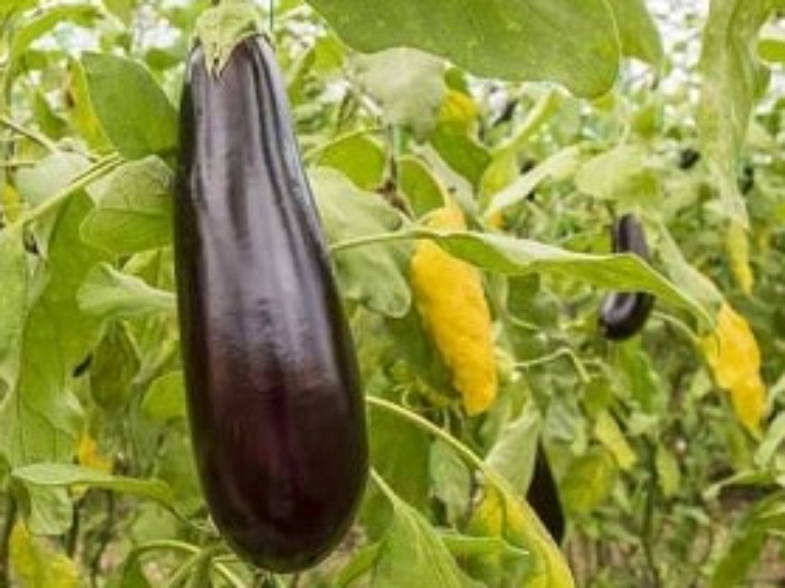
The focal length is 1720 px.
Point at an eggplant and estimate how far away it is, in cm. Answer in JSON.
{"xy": [263, 324], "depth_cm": 61.0}
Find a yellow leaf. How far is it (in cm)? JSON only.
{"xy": [457, 313], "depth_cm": 98.3}
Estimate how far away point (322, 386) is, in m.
0.606
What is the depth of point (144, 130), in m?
0.722
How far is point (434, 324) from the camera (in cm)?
98.9
